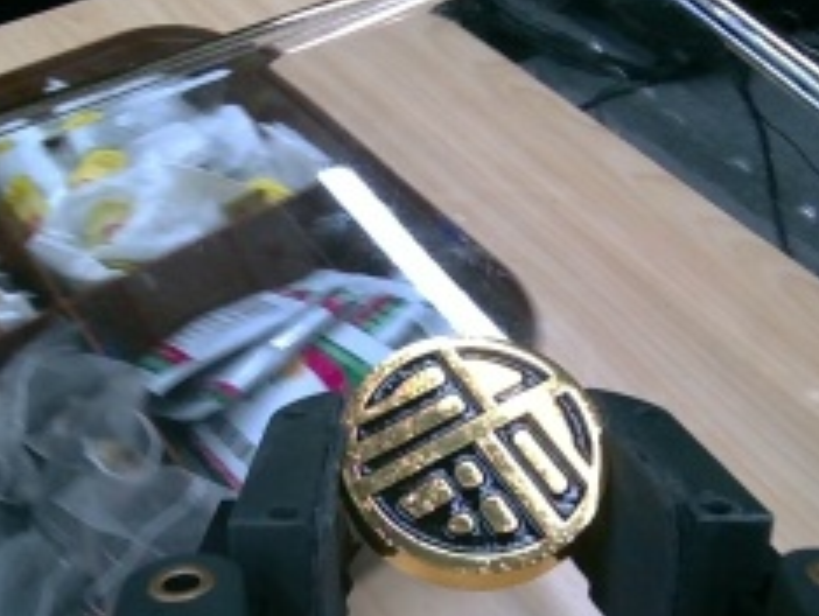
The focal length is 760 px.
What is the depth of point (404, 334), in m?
0.267
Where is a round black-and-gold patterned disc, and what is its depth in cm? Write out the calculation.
Pixel: (474, 456)
Opposite edges: (474, 341), (474, 586)
Apparent span = 586 - 341 = 245 px
True span ≈ 3.1 cm
Distance = focal length × true span / apparent span = 760 × 3.1 / 245 = 9.6 cm
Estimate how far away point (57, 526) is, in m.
0.217
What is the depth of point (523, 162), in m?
0.398
